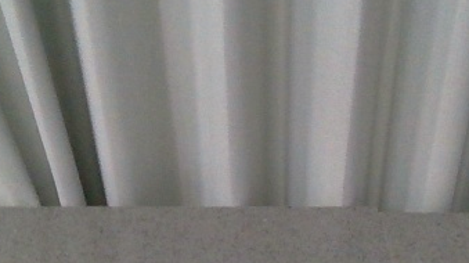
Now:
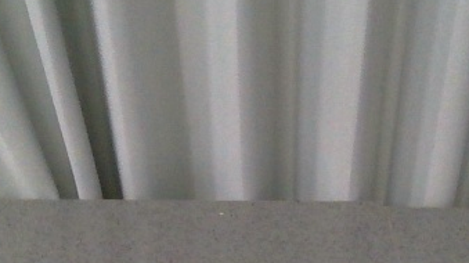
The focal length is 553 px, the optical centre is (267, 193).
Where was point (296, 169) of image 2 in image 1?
[287, 173]
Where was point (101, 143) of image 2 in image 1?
[83, 147]
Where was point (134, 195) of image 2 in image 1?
[119, 202]
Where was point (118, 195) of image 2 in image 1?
[101, 202]
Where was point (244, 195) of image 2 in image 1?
[233, 201]
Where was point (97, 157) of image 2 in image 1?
[79, 162]
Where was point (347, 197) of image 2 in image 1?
[341, 202]
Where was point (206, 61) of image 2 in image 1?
[192, 62]
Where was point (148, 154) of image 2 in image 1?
[132, 159]
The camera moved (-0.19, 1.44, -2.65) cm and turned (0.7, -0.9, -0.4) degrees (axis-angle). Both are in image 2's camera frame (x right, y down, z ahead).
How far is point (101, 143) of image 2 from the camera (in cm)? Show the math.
Same point in image 1: (83, 147)
Lens distortion: small
Corrected for the turn = (83, 147) rotated by (-0.7, 0.9, 0.4) degrees = (93, 153)
Parallax in y = 153 - 143 = 10 px
Pixels from centre = 153 - 193 = -40 px
Depth = (focal length · move down - pixels from centre · move ahead) / parallax = (553 · 1.44 - (-40) · (-2.65)) / 10 = (796.32 - 106) / 10 = 690.32 / 10 = 69.0 cm
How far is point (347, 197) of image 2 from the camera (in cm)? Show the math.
Same point in image 1: (341, 202)
Lens distortion: small
Corrected for the turn = (341, 202) rotated by (-0.7, 0.9, 0.4) degrees = (350, 209)
Parallax in y = 209 - 197 = 12 px
Pixels from centre = 209 - 193 = 16 px
Depth = (focal length · move down - pixels from centre · move ahead) / parallax = (553 · 1.44 - 16 · (-2.65)) / 12 = (796.32 - (-42.4)) / 12 = 838.72 / 12 = 69.9 cm
